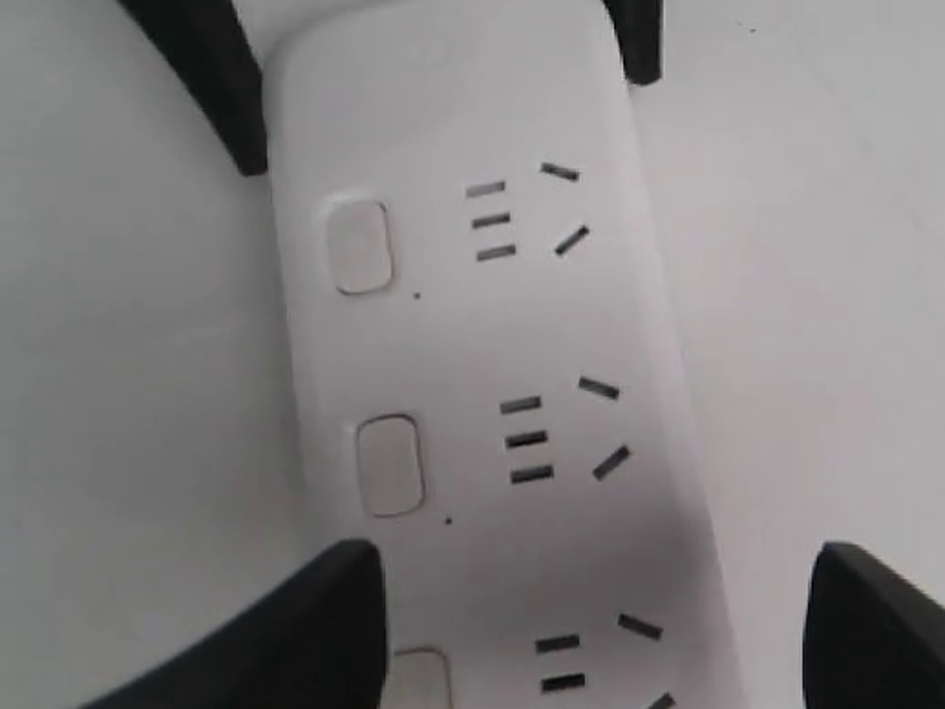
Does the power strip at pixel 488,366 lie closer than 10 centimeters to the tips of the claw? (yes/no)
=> Yes
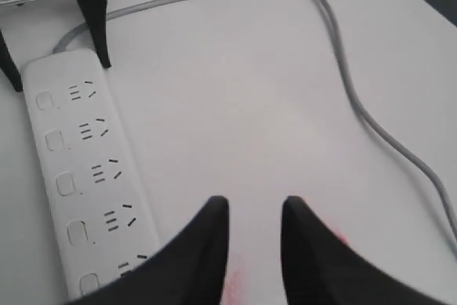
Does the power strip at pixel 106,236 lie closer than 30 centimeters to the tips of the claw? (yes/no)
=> Yes
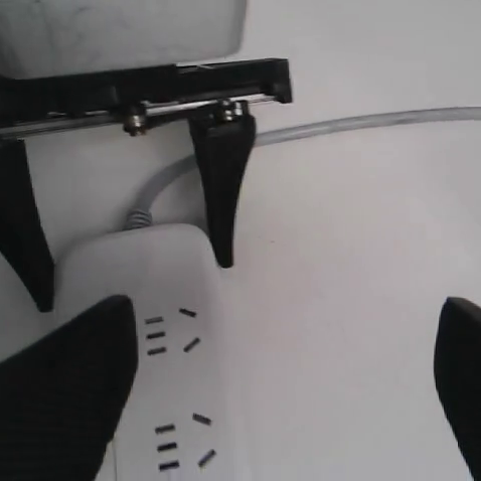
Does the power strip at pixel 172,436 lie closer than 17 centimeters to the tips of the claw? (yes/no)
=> Yes
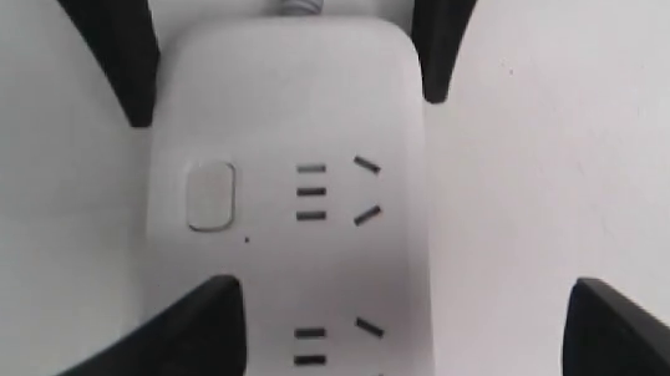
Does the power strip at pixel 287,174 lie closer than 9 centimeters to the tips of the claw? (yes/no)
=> Yes
